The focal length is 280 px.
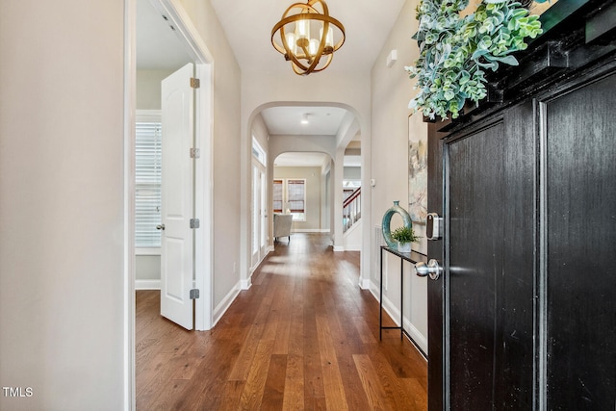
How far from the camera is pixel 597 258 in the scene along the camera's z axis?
0.46m

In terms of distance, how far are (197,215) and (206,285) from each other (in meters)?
0.63

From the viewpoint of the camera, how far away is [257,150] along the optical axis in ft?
18.9

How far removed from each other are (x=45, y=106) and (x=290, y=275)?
3929 mm

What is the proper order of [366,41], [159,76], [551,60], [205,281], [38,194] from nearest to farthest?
1. [551,60]
2. [38,194]
3. [205,281]
4. [366,41]
5. [159,76]

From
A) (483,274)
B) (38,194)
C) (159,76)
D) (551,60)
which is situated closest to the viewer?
(551,60)

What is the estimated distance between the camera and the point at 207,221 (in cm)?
250

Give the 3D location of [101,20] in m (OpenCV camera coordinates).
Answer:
(-0.86, -0.77, 1.17)

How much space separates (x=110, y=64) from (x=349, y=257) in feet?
18.3

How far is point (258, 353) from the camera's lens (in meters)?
2.15

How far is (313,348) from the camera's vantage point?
2215mm

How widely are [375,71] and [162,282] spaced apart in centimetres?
342

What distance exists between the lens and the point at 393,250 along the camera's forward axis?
2289 mm

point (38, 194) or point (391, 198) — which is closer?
point (38, 194)

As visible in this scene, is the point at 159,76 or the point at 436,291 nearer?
the point at 436,291

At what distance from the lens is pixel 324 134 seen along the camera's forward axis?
7.25 m

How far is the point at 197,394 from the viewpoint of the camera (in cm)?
169

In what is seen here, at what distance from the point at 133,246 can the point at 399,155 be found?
2.25 metres

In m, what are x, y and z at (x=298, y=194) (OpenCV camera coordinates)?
(-0.39, -0.45, 12.00)

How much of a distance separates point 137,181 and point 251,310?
2.32m

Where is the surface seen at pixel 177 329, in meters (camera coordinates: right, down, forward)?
(-1.18, 1.13, 2.55)

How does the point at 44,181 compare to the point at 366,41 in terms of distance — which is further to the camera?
the point at 366,41

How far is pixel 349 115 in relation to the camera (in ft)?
17.6
